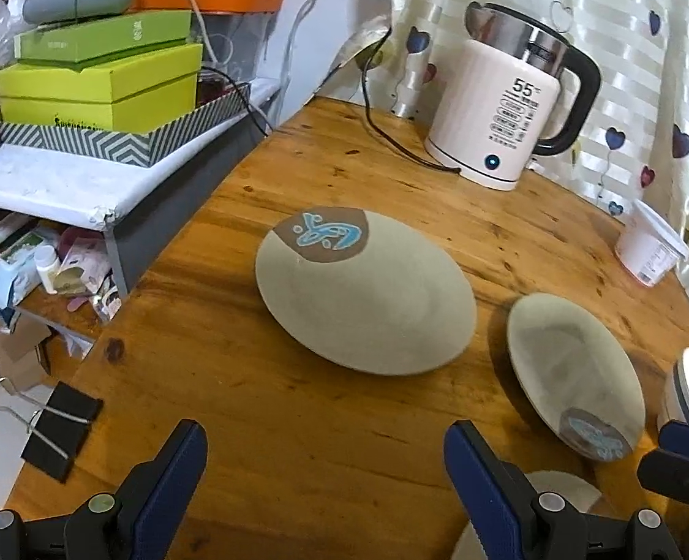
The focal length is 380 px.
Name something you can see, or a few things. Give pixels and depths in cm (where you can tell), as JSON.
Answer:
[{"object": "kettle", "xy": [515, 106], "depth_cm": 38.9}, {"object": "white tub", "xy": [650, 247]}]

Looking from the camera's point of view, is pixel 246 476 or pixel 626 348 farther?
pixel 626 348

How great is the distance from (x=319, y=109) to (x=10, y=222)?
0.64 meters

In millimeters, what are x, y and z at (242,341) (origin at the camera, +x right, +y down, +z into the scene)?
(-59, 35, 209)

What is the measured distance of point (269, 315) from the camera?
0.746 feet

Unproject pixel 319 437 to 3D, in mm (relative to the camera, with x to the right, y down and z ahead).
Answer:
(-12, 79, 178)

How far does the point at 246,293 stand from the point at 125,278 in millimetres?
213

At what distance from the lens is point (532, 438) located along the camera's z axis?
0.20 m

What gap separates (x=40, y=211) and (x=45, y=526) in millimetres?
329

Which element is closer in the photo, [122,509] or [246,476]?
[122,509]

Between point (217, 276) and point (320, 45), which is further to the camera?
point (320, 45)

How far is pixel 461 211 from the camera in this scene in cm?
38.8

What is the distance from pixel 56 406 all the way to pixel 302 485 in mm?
136

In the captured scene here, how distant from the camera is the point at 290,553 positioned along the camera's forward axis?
0.434ft

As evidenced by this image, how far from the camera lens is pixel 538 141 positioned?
0.48 m

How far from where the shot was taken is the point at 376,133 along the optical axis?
1.652 ft

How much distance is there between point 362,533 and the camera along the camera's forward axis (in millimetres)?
146

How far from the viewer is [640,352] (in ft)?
1.01
